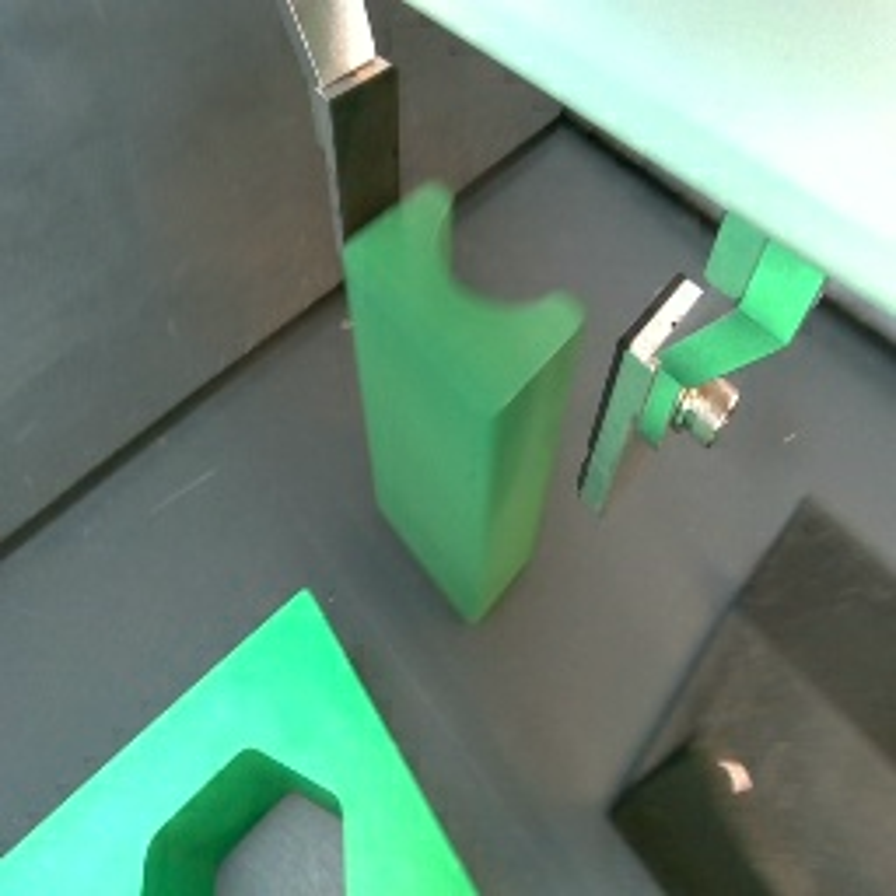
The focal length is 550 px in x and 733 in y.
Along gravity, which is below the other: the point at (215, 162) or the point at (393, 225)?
the point at (215, 162)
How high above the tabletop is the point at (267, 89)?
6.3 cm
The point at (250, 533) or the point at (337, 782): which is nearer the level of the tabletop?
the point at (250, 533)
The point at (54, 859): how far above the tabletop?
4.9 cm
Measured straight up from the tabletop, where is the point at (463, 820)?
0.0 cm
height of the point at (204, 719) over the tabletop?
4.9 cm
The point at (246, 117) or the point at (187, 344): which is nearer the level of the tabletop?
the point at (187, 344)
